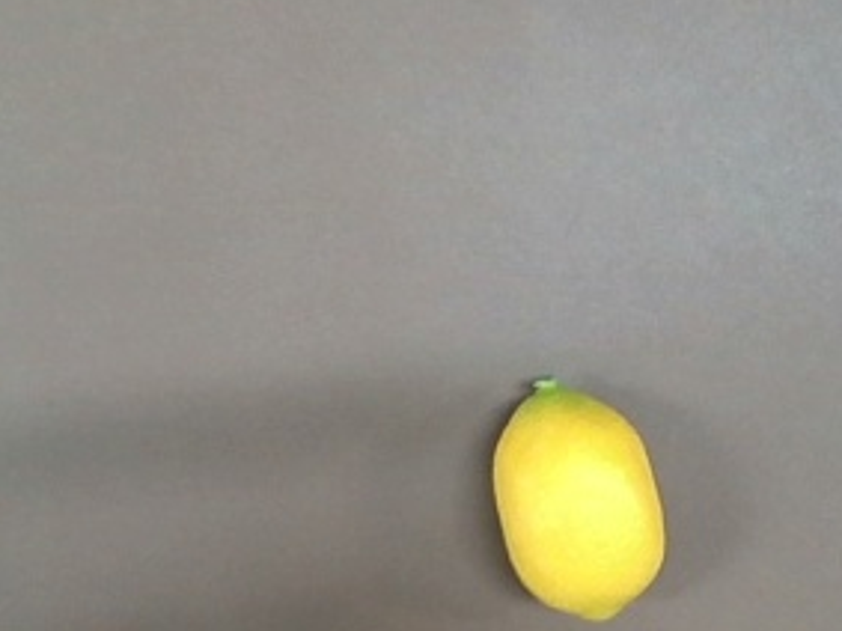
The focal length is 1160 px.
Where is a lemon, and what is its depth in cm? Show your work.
Position in the image: (575, 489)
Endpoints: (547, 380), (606, 617)
Span in pixels = sqrt((606 - 547)^2 + (617 - 380)^2) = 244 px
Physical span: about 9.0 cm
Depth = focal length * physical span / span in pixels = 1160 * 9.0 / 244 = 42.8 cm
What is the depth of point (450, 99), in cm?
44.5
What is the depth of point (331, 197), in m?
0.453
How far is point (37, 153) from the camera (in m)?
0.455
